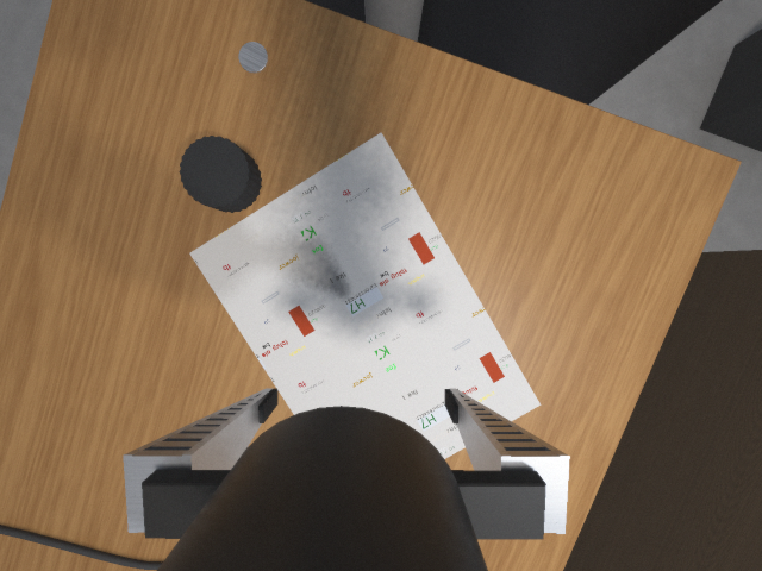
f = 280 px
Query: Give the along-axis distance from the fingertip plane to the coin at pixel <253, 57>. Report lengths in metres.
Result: Estimated 0.121 metres.
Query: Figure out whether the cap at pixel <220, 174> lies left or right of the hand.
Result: My answer: left.
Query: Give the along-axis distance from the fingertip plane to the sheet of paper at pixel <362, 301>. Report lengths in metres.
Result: Close to 0.122 metres.
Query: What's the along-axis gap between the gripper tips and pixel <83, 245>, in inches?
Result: Still 4.9 inches.
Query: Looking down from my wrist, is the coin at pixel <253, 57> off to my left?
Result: Yes
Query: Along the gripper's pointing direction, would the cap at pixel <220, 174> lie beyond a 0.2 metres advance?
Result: No
